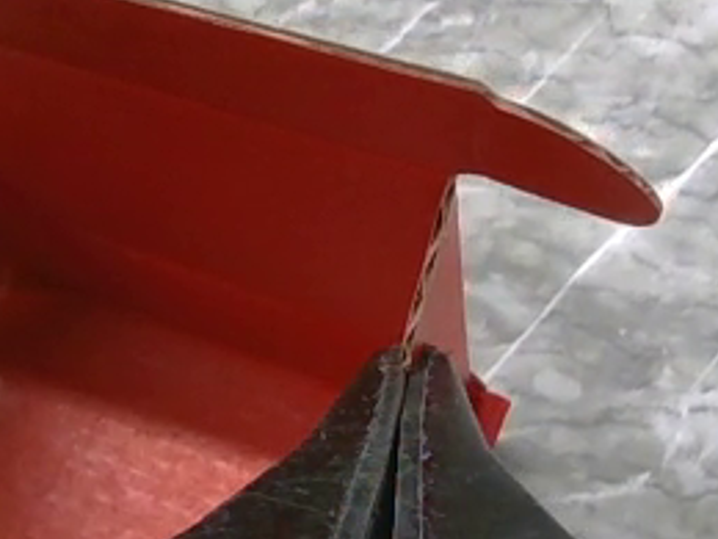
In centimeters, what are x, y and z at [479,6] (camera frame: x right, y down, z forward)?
(3.0, -6.5, 26.7)

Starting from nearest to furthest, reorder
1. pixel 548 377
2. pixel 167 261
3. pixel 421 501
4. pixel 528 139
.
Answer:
pixel 421 501 < pixel 528 139 < pixel 167 261 < pixel 548 377

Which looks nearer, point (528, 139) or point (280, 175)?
point (528, 139)

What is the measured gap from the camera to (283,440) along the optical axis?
22.6cm

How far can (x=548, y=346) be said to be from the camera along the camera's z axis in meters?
0.232

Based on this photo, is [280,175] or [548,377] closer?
[280,175]

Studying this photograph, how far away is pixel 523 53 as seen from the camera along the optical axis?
26.1 centimetres

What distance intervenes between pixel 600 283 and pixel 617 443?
0.117 ft

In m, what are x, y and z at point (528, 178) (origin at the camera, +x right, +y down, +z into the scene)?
(0.021, -0.011, 0.135)

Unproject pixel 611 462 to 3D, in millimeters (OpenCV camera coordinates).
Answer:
(52, 40, 221)

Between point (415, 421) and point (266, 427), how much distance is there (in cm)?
11.5

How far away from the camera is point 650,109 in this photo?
25.2 centimetres

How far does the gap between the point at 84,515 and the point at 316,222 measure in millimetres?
92

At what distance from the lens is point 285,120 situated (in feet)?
0.485

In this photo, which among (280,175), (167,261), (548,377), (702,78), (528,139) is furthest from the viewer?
(702,78)

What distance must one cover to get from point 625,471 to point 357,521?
144 millimetres

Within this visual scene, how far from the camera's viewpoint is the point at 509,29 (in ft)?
0.866

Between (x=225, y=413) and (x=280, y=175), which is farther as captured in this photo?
(x=225, y=413)

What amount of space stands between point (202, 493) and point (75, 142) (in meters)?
0.081

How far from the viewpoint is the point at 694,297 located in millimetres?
233

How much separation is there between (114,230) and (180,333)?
38mm

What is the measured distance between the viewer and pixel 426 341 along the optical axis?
0.151 meters

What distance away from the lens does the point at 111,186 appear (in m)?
0.190
